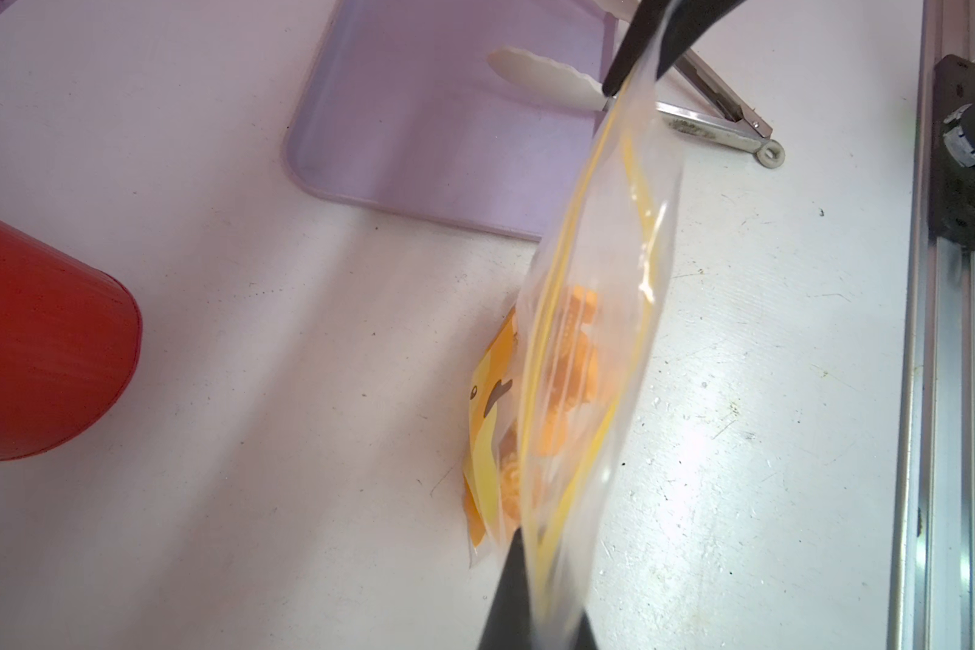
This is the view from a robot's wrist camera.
Is the lilac tray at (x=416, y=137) less than 600 millimetres from the gripper's fingertips? Yes or no?
Yes
